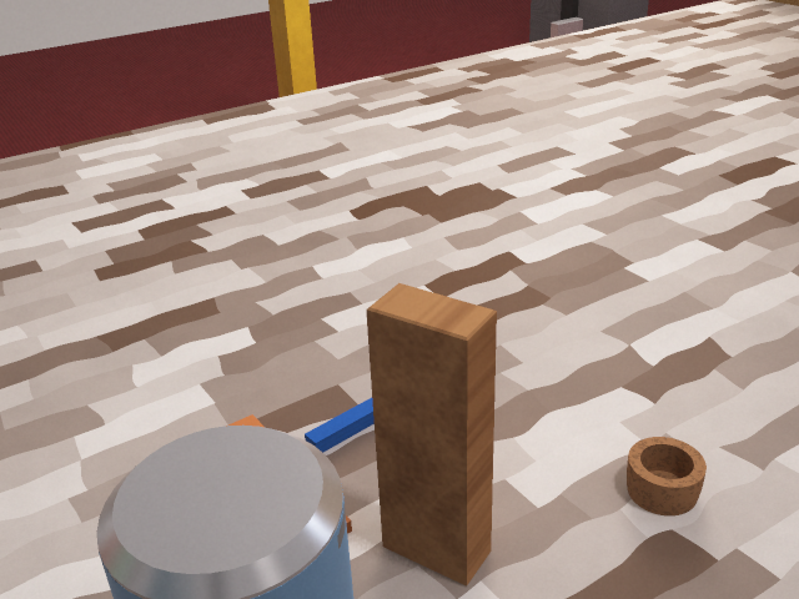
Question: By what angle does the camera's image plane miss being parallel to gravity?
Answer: 31°

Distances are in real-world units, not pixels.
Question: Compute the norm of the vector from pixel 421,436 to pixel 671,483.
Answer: 116 millimetres

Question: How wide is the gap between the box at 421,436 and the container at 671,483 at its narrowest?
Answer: 67 millimetres

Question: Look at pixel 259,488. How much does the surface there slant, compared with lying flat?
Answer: 0°

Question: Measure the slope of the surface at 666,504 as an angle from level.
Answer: 85°

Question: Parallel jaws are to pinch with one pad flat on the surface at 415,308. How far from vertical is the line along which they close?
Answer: 0°

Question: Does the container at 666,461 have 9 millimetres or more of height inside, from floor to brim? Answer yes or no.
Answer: yes

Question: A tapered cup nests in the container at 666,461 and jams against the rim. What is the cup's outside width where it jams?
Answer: 22 millimetres

